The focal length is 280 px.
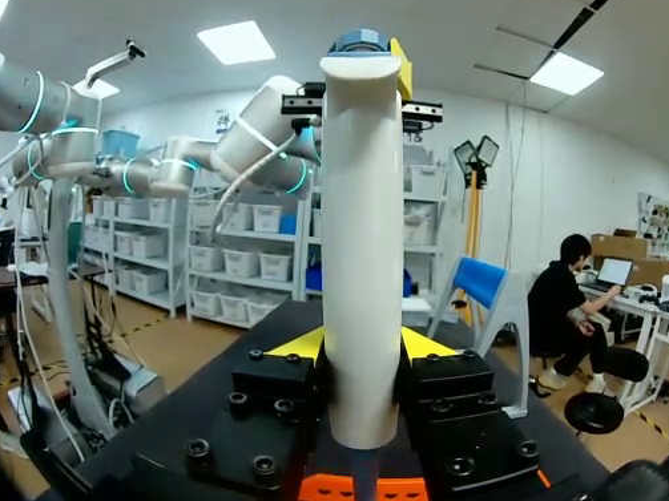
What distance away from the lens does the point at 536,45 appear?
131.6 cm

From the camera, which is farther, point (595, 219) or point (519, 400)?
point (595, 219)

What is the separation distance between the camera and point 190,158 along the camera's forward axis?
2.475 ft

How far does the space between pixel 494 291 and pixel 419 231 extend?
1832 millimetres

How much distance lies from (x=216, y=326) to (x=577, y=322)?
303.1cm

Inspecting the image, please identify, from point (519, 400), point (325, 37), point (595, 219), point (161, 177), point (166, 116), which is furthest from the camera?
point (166, 116)

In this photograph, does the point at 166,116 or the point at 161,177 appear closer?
the point at 161,177

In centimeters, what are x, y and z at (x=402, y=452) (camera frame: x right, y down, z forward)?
(8.8, 29.7, 32.2)

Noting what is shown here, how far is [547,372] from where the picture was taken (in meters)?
1.41

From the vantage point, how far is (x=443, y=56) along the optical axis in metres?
1.88

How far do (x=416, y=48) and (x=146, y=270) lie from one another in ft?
12.06

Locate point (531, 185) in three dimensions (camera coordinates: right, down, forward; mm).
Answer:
(2123, -680, 2442)

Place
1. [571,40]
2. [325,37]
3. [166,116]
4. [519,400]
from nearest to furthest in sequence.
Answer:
1. [519,400]
2. [571,40]
3. [325,37]
4. [166,116]

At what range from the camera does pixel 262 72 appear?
8.253ft

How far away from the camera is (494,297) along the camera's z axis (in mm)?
371

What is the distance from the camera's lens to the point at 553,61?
138.2 centimetres

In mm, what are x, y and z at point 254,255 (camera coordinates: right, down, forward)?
(-719, 54, 2461)

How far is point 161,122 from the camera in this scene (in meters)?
3.05

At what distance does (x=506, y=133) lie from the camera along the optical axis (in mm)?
2432

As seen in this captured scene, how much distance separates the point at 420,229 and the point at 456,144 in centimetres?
114.5

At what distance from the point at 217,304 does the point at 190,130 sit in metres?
2.17

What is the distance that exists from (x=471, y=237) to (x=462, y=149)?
79.0cm

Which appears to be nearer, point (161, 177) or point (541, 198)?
point (161, 177)
